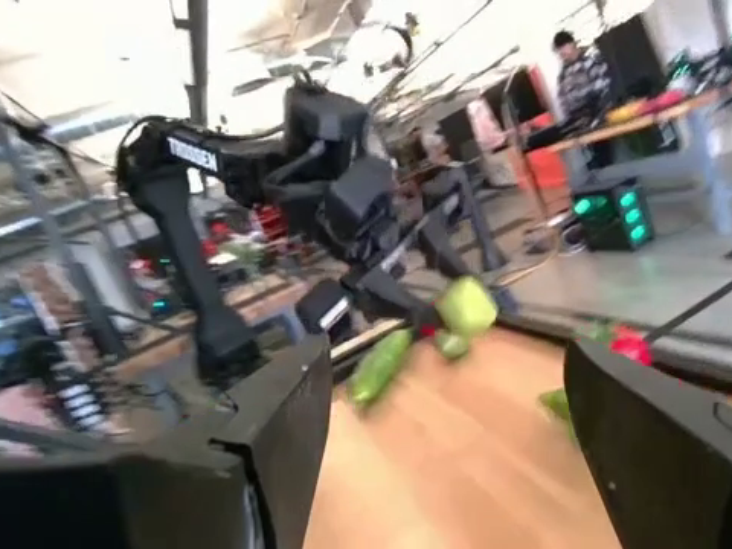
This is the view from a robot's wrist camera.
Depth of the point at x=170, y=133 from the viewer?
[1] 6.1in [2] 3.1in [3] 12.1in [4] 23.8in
[4] 23.8in
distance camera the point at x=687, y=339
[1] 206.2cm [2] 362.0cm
[1] 206.2cm
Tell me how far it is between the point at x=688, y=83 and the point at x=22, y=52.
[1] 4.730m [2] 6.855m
[1] 4.730m
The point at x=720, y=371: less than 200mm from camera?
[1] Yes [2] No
[2] No
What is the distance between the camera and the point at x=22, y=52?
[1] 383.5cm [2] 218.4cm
[1] 383.5cm
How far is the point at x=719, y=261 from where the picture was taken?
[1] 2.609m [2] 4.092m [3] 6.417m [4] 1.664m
[1] 2.609m
